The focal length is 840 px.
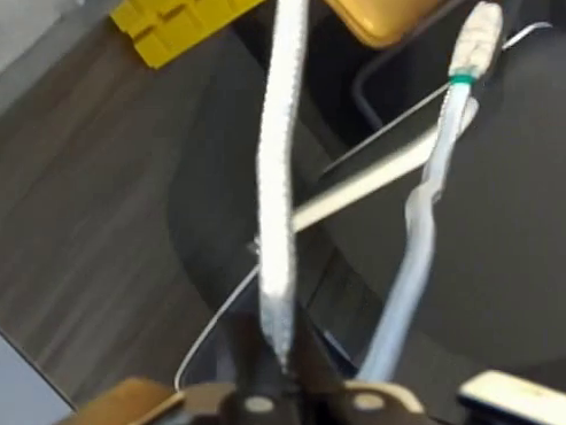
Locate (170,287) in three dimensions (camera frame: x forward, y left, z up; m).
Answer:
(1.418, 0.190, -0.127)

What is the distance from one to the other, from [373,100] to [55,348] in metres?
0.897

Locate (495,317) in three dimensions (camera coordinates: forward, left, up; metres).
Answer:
(1.421, -0.331, -0.171)

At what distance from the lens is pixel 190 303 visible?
1434mm

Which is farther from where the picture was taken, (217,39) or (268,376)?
(217,39)

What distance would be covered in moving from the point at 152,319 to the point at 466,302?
0.508m

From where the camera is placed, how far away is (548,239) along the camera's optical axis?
1285mm

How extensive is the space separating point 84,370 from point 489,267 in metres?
0.637

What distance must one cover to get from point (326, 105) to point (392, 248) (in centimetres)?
54.0

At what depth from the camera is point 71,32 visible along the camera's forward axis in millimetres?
519

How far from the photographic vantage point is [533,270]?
1329mm

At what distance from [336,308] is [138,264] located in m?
0.410

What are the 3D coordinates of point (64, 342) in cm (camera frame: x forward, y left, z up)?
(124.7, 33.2, -19.9)

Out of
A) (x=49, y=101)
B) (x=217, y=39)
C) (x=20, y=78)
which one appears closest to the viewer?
(x=20, y=78)

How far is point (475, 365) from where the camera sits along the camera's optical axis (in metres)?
1.509

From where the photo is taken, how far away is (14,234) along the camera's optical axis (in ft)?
4.095

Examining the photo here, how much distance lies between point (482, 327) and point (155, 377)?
1.767 feet

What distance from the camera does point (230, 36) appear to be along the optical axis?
5.687 feet

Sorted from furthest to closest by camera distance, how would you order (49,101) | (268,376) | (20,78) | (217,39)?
(217,39), (49,101), (20,78), (268,376)

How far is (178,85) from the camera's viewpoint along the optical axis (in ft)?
5.220

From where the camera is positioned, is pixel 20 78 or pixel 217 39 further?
pixel 217 39

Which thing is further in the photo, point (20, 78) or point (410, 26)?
point (410, 26)

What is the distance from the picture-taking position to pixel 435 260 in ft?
4.587
